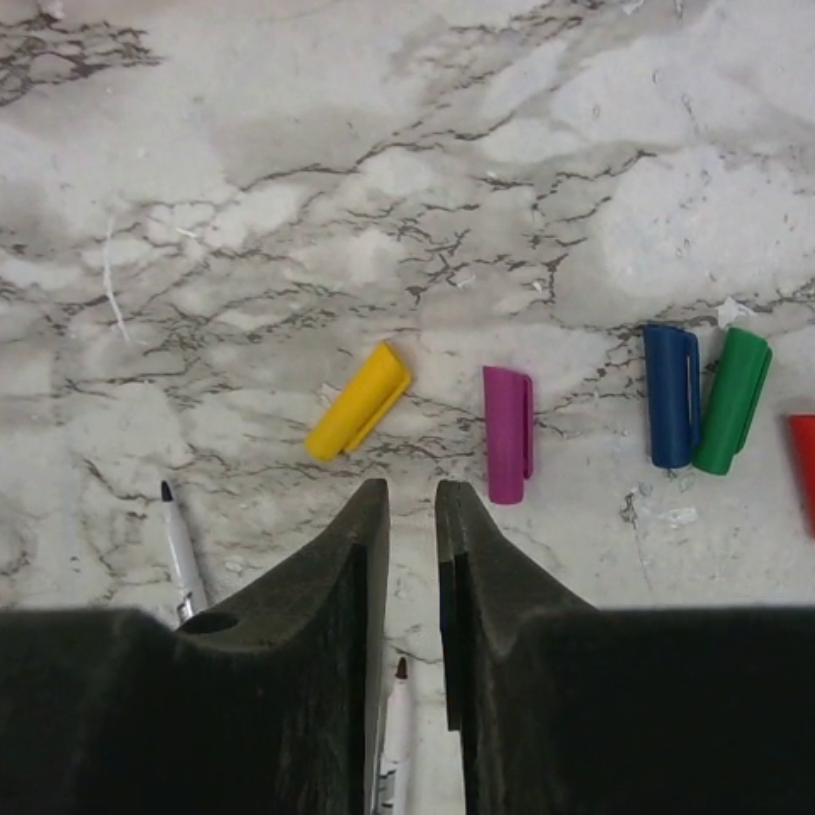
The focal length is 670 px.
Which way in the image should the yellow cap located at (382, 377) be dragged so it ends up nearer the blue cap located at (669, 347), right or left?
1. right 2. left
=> 1. right
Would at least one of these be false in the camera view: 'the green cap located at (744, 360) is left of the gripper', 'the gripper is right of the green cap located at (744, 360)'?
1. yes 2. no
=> 1. yes
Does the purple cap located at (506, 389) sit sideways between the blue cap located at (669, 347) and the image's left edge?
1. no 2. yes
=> 2. yes
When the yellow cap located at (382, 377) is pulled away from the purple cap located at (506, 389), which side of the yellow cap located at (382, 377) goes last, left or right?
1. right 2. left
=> 1. right
